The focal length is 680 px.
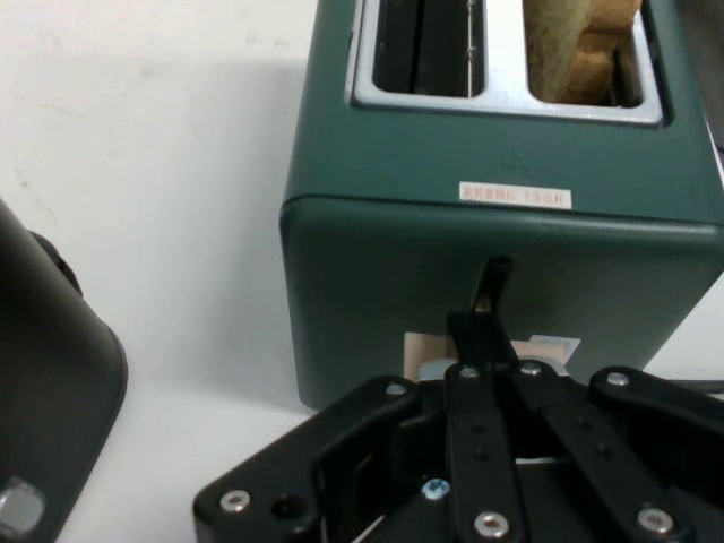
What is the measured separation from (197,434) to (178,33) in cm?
28.7

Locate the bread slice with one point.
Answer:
(583,46)

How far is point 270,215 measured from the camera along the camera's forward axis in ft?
1.25

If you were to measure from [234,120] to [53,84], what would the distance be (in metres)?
0.12

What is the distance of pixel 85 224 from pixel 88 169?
0.04 metres

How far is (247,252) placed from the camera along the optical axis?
14.43 inches

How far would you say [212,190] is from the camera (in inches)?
15.38

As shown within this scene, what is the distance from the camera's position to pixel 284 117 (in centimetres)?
42.5

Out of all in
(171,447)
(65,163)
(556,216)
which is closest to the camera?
(556,216)

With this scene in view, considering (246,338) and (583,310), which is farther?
(246,338)

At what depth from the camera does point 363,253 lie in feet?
0.65

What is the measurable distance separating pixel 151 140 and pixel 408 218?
271 millimetres

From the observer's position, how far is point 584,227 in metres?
0.19

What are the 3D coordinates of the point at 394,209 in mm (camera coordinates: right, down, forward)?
(9, -17, 189)

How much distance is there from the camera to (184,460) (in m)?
0.31

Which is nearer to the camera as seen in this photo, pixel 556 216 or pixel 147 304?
pixel 556 216

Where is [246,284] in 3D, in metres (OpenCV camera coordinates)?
(-0.061, 0.007, 0.356)

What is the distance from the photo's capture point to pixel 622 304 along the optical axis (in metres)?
0.21
